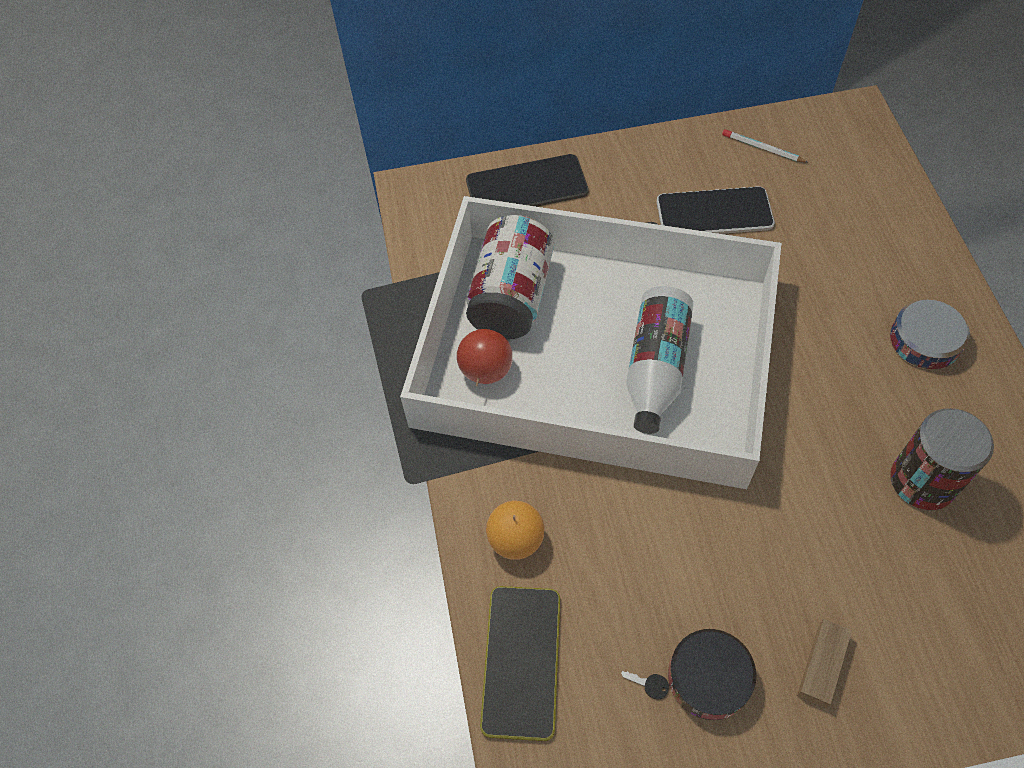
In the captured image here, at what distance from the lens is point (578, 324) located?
1.21 m

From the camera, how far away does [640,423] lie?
3.593 ft

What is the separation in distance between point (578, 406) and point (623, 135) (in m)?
0.45

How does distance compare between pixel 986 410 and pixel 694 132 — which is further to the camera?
pixel 694 132

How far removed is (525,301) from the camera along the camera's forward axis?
1147 mm

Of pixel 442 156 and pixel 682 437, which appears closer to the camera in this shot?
pixel 682 437

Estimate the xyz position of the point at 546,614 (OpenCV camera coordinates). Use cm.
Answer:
(3.7, 24.5, 102.3)

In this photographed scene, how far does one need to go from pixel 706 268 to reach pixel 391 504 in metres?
0.88

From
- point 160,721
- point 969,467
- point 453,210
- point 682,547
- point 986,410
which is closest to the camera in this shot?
point 969,467

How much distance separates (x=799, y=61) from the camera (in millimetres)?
1504

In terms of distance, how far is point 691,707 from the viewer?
0.95m

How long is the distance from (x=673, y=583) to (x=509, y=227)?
467mm

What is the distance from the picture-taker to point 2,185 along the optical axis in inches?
91.13

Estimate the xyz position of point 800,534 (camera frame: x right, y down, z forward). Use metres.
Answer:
(0.320, 0.167, 1.067)

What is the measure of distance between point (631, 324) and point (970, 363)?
412mm

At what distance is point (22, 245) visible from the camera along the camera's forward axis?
2219 mm

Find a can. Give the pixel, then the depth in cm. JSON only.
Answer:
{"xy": [941, 458], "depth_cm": 98.7}

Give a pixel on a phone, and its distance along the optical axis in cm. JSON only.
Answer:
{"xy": [531, 182], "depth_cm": 132.6}

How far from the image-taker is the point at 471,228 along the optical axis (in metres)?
1.27
